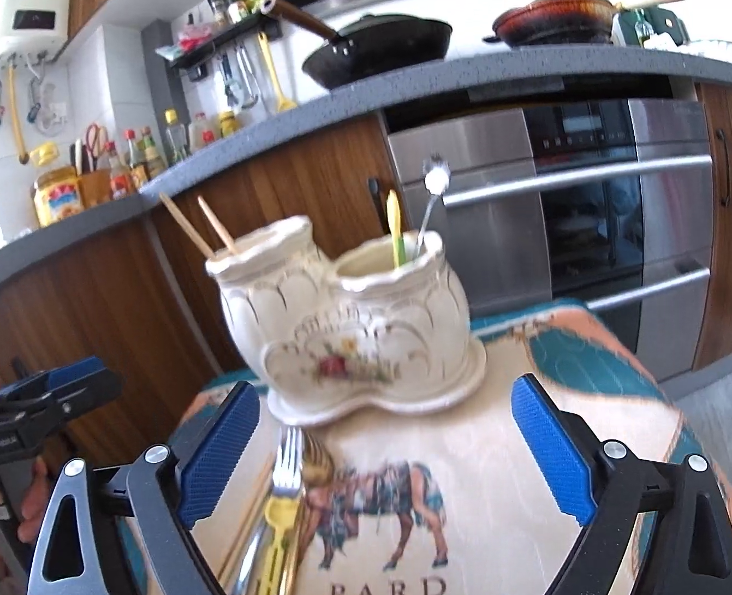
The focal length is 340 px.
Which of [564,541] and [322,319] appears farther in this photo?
[322,319]

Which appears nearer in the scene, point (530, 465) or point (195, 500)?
point (195, 500)

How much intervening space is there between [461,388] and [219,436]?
17.7 cm

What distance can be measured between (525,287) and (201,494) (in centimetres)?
52.8

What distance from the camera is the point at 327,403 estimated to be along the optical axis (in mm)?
246

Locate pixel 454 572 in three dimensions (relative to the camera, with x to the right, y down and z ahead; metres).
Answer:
(0.041, 0.139, 0.123)

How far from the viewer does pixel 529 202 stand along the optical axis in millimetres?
438

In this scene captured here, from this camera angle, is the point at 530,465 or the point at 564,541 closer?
the point at 564,541

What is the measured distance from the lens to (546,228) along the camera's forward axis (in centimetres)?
45.4

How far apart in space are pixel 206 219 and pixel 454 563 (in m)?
0.585

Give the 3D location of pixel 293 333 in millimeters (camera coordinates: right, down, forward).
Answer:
(-46, 23, 212)

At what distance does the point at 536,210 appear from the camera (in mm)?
441

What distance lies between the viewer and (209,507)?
69 mm

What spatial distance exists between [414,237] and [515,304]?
0.347 meters

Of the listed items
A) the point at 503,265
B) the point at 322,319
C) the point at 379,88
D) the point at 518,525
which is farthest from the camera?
the point at 503,265

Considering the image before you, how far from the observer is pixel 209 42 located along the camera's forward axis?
29.93 inches

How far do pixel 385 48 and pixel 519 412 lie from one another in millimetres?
681

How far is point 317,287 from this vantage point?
8.51 inches

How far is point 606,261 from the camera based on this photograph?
1.505 feet

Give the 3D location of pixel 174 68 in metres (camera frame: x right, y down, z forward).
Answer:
(-0.696, -0.798, 0.840)

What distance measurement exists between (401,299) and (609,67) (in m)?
0.473

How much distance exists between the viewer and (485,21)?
0.720 meters

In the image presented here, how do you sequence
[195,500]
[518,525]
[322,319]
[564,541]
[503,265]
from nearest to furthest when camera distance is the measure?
[195,500], [564,541], [518,525], [322,319], [503,265]
